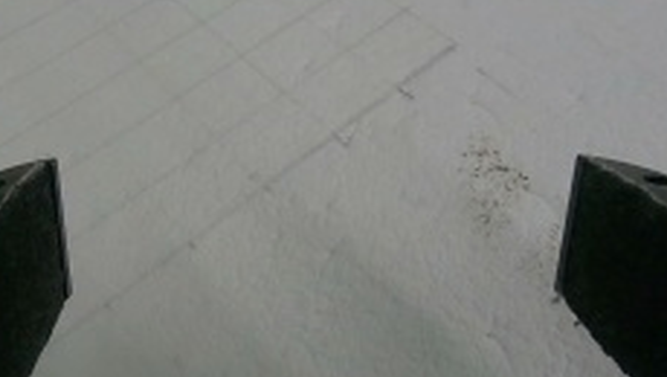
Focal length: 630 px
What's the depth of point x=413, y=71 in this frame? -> About 17.9 centimetres.
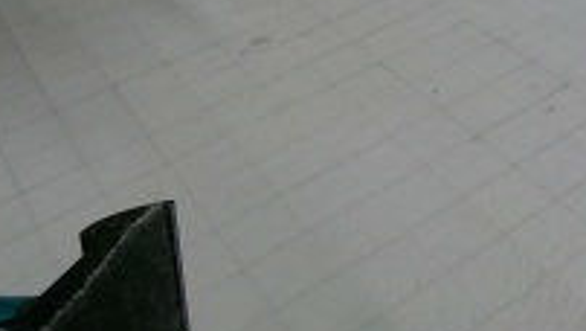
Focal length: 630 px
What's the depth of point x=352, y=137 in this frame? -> About 23.1 centimetres.
